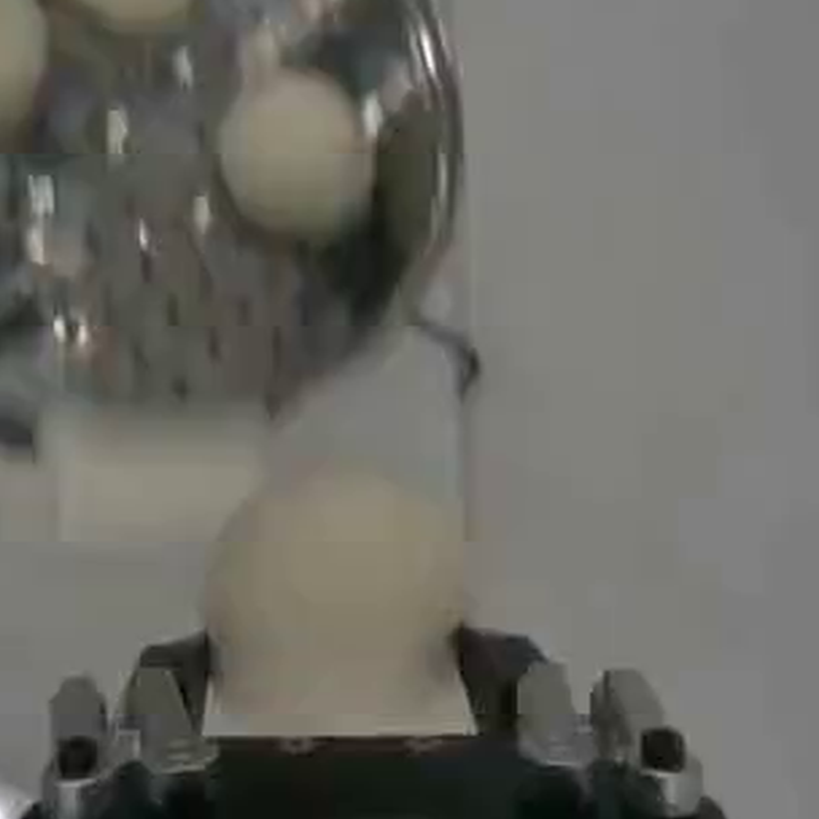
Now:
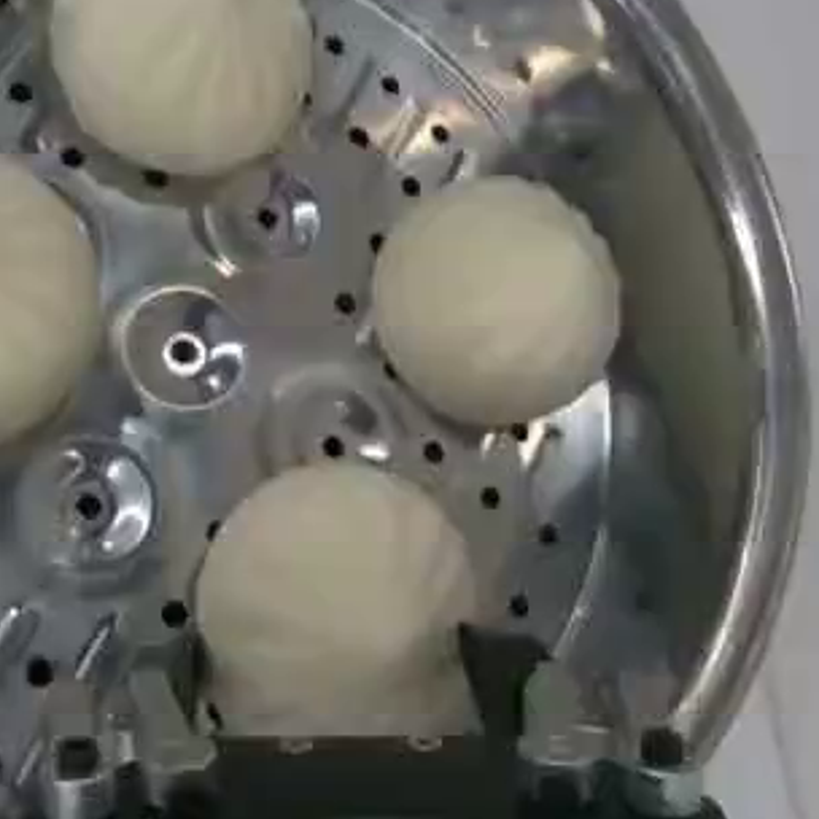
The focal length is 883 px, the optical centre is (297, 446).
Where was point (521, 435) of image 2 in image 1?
[299, 242]
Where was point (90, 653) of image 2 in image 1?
out of view
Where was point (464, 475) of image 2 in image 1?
[257, 253]
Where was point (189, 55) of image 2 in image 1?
out of view
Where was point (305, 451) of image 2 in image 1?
[158, 207]
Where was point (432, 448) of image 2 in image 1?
[240, 233]
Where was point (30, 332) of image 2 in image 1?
[7, 57]
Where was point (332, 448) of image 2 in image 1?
[175, 212]
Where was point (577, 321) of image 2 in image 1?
[338, 158]
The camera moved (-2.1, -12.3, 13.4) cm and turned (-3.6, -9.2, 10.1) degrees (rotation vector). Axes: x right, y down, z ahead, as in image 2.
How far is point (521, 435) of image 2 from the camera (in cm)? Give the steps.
Match in image 1: (299, 242)
Lens distortion: small
Corrected for the turn = (299, 242) rotated by (3.6, 9.2, -10.1) degrees = (401, 171)
Shift in y = 171 - 435 = -264 px
Pixels from centre = 171 - 446 = -275 px
Depth = (focal length · move down - pixels from centre · move ahead) / shift = (883 · (-12.3) - (-275) · 13.4) / (-264) = (-10860.9 - (-3685)) / (-264) = -7175.9 / (-264) = 27.2 cm
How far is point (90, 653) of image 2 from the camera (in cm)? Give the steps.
Match in image 1: out of view, so can't triangulate
Depth ≈ 22.1 cm
